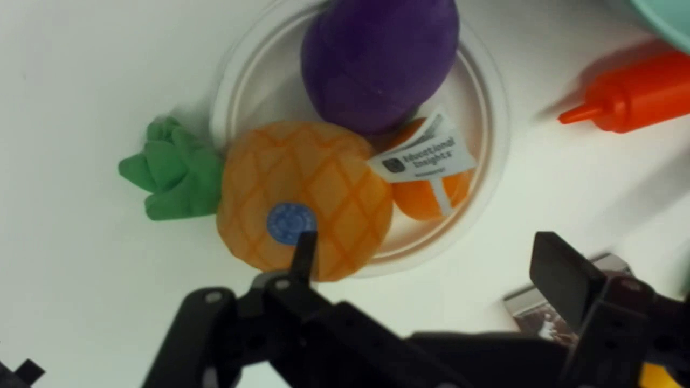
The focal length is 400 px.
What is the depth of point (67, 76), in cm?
25.3
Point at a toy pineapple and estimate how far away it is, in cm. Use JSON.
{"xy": [315, 182], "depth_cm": 18.6}
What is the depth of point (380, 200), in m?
0.196
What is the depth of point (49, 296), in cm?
30.1
